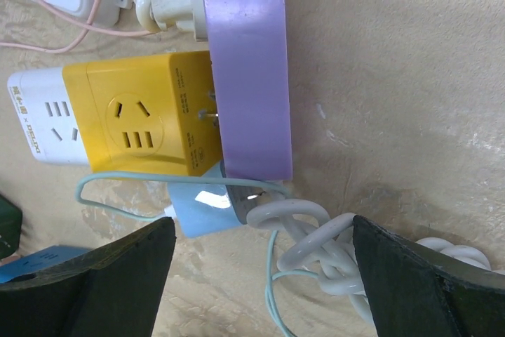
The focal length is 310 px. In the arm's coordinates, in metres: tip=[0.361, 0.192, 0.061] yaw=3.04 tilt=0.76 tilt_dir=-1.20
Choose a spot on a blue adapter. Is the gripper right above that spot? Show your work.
Blue adapter: pixel (205, 206)
Where the gripper would land: (262, 226)
Error right in the image ≈ -0.044 m
Error up in the image ≈ 0.002 m
Image right, in the arm's axes = (cos(yaw), sin(yaw)) = (cos(3.04), sin(3.04)) = (-0.995, 0.101)
Image up, in the arm's axes = (-sin(yaw), cos(yaw)) = (-0.101, -0.995)
Move = error right × image right + error up × image up = -0.044 × (-0.995, 0.101) + 0.002 × (-0.101, -0.995) = (0.044, -0.006) m
New position = tip + move = (0.361, 0.192) + (0.044, -0.006) = (0.405, 0.186) m
Length of the move = √(0.044² + (-0.006)²) = 0.044 m
Lined up (within 0.02 m)? 0.044 ≥ 0.02, so no
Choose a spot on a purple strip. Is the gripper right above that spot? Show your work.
Purple strip: pixel (247, 92)
Where the gripper would land: (262, 226)
Error right in the image ≈ 0.001 m
Error up in the image ≈ 0.062 m
Image right, in the arm's axes = (cos(yaw), sin(yaw)) = (cos(3.04), sin(3.04)) = (-0.995, 0.101)
Image up, in the arm's axes = (-sin(yaw), cos(yaw)) = (-0.101, -0.995)
Move = error right × image right + error up × image up = 0.001 × (-0.995, 0.101) + 0.062 × (-0.101, -0.995) = (-0.007, -0.062) m
New position = tip + move = (0.361, 0.192) + (-0.007, -0.062) = (0.354, 0.130) m
Length of the move = √((-0.007)² + (-0.062)²) = 0.062 m
Lined up (within 0.02 m)? 0.062 ≥ 0.02, so no
